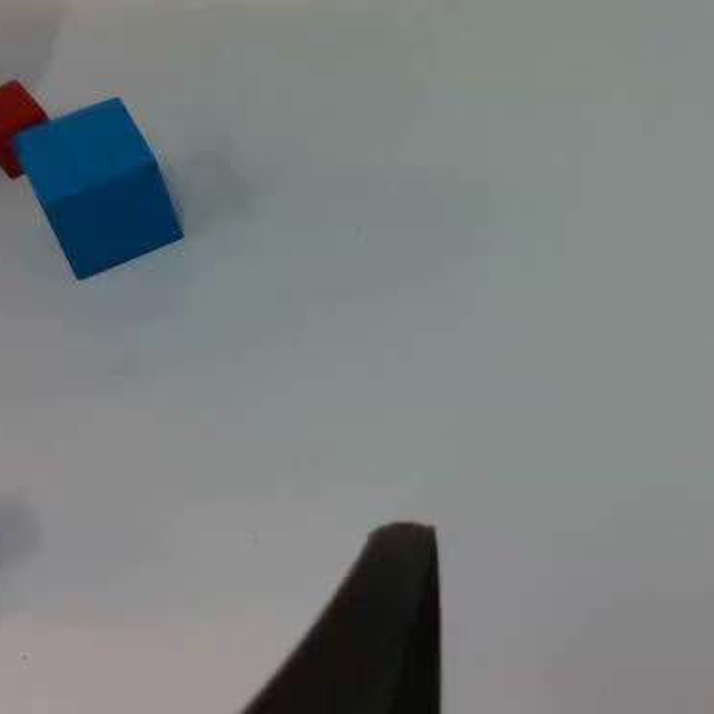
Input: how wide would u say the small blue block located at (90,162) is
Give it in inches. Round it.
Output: 2
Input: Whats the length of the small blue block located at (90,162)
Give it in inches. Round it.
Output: 3
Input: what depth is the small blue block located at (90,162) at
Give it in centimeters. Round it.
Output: 49
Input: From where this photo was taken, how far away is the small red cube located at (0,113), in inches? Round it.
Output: 21
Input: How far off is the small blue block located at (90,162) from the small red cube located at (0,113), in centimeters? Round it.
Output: 9
